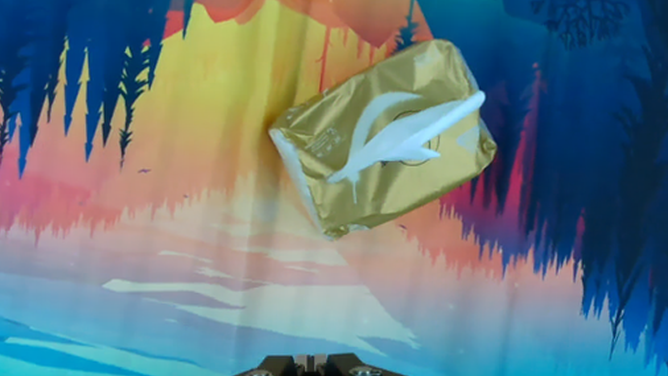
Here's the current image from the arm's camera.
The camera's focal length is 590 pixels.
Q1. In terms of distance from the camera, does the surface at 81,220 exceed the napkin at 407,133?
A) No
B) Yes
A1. B)

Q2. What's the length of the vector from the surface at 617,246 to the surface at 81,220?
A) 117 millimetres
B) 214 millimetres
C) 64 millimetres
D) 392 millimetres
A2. D)

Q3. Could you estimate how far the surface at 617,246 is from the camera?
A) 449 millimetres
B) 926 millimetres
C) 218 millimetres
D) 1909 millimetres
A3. A)

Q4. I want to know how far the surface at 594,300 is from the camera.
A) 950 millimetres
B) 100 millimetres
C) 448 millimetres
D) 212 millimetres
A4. C)

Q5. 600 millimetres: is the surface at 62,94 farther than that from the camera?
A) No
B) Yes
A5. A)

